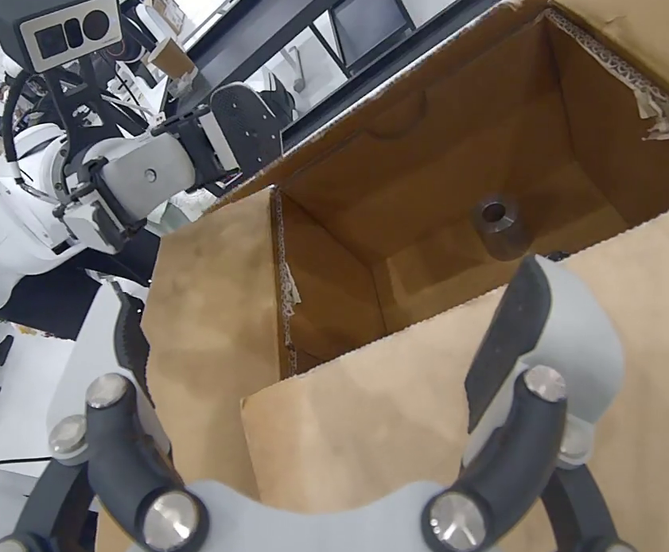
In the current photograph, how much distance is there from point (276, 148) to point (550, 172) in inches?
9.54

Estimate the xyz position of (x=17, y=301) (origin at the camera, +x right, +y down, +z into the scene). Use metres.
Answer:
(-0.580, 0.050, 0.689)

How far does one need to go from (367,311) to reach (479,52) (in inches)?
8.95

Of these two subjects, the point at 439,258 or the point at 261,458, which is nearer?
the point at 261,458

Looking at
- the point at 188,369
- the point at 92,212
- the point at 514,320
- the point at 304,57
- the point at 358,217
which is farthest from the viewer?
the point at 304,57

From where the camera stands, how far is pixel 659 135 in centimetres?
16.9

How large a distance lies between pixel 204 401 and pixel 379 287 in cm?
21.3

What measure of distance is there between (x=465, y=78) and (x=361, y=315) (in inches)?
8.08

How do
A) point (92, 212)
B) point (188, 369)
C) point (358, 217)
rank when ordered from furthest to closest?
1. point (358, 217)
2. point (188, 369)
3. point (92, 212)

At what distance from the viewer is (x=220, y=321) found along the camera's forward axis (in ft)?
0.858

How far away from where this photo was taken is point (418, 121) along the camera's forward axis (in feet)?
0.908

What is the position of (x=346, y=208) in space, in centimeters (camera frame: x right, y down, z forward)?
(0.9, -5.6, 34.1)

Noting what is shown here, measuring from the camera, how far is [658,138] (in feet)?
0.568

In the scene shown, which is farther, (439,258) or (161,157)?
(439,258)

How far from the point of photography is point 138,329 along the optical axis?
0.107 m

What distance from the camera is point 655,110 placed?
0.162m

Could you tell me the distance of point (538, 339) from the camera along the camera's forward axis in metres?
0.078

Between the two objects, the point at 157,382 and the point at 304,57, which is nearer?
the point at 157,382

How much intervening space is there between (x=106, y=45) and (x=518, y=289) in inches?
10.95

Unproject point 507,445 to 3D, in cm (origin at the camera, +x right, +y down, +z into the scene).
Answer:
(3.0, 2.9, 6.8)

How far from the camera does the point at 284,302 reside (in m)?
0.251

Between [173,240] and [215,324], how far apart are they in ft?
0.374

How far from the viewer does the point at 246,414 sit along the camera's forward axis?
0.697 ft
